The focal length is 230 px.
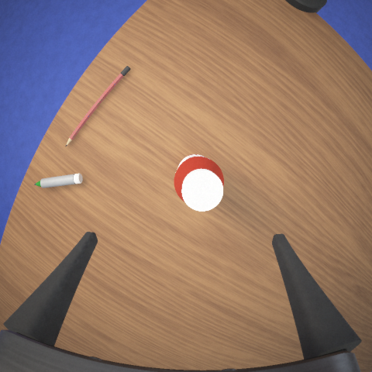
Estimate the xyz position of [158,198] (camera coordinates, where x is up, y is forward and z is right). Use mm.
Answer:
(-18, 314, -38)

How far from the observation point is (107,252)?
328mm

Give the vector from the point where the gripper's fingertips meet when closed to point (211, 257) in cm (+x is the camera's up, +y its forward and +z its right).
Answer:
(-7.9, 21.2, 4.0)

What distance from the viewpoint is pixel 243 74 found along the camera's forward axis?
0.29m

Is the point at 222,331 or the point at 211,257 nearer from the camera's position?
the point at 211,257

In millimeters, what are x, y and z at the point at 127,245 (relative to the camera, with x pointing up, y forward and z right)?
(-89, 326, -88)

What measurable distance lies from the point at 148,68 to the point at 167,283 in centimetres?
32.3

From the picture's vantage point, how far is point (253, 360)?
374mm

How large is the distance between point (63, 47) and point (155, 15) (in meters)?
1.30

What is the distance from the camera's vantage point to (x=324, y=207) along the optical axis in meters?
0.32

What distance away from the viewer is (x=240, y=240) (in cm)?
32.5

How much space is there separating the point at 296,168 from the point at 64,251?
15.28 inches

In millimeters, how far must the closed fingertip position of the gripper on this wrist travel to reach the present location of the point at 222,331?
344

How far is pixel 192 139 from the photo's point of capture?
0.988 ft

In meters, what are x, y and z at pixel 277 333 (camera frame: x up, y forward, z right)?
(-0.294, 0.360, 0.178)

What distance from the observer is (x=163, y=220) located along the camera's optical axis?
32.0 centimetres

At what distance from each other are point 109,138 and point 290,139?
257 mm

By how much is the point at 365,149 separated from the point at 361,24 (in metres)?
1.75

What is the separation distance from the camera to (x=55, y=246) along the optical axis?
12.91 inches

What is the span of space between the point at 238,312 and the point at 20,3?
2274mm

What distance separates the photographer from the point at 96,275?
33.6cm
